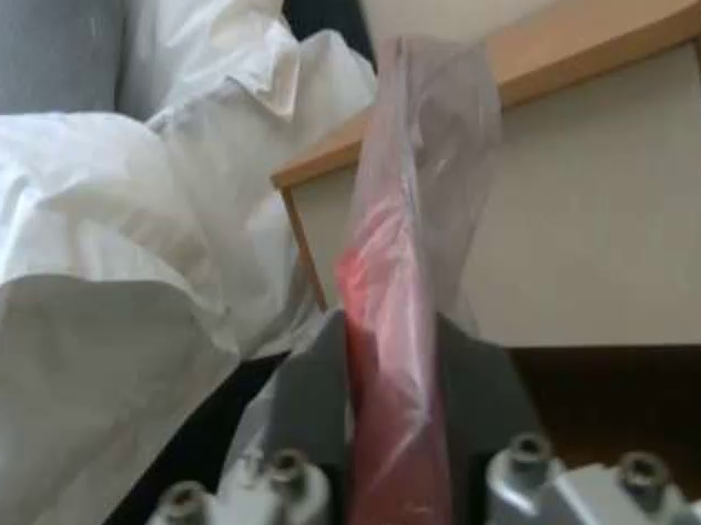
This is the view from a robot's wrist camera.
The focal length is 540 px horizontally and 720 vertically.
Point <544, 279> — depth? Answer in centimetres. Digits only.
40.9

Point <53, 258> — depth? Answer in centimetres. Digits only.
32.7

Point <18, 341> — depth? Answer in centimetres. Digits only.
39.4

